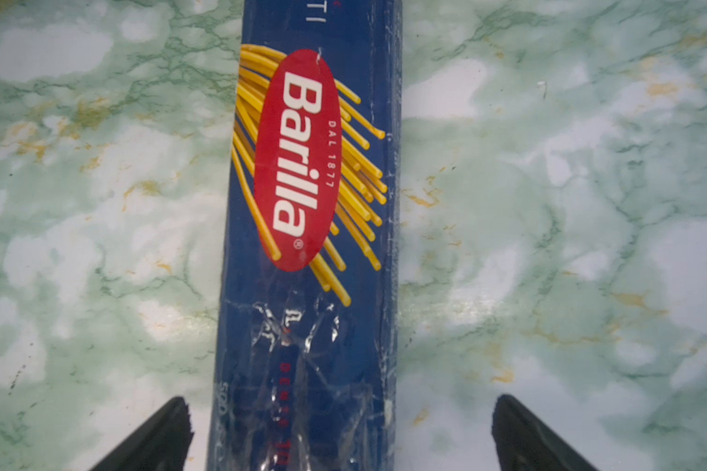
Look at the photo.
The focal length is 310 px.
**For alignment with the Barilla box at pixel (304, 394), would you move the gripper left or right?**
left

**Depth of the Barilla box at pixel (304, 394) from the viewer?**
around 102 millimetres

